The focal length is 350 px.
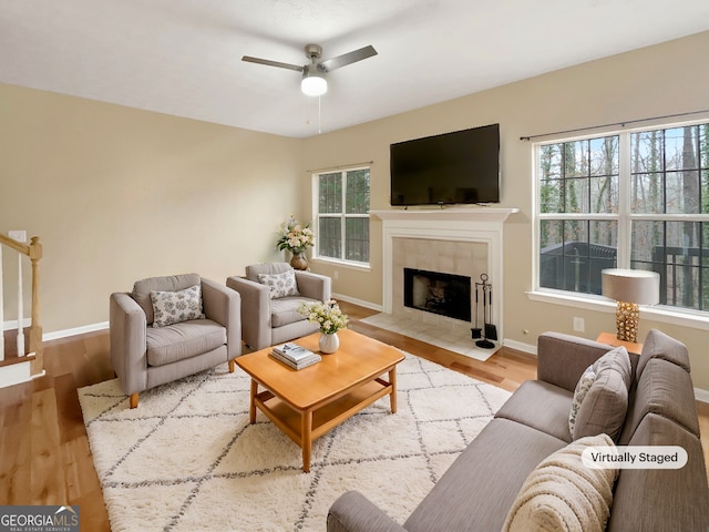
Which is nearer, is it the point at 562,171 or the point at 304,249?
the point at 562,171

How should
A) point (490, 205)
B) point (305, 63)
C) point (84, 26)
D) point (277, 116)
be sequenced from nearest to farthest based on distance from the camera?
1. point (84, 26)
2. point (305, 63)
3. point (490, 205)
4. point (277, 116)

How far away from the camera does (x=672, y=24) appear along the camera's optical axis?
96.5 inches

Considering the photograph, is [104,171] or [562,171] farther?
[104,171]

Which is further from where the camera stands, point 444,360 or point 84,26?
point 444,360

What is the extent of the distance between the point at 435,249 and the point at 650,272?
6.68ft

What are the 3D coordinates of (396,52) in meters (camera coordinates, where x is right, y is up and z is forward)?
(0.34, 1.73, 2.86)

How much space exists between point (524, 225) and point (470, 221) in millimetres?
573

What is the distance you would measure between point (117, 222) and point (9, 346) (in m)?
1.70

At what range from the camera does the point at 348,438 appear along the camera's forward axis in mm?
2225

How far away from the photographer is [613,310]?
3.04 m

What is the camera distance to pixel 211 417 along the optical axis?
2.45 meters

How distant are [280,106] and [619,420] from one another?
428 centimetres

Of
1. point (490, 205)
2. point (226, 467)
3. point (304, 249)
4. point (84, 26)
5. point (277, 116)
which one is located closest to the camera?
point (226, 467)

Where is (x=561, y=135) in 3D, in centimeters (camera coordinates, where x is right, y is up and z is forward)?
(188, 119, 321)

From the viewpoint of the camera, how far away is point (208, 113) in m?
4.52

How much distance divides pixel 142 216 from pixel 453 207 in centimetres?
386

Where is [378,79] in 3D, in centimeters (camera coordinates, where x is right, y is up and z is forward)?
(23, 180, 340)

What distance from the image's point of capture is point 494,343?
376cm

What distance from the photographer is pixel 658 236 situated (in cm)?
288

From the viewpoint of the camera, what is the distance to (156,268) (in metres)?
4.62

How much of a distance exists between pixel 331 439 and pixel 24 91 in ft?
15.0

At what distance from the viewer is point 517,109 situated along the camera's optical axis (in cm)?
347
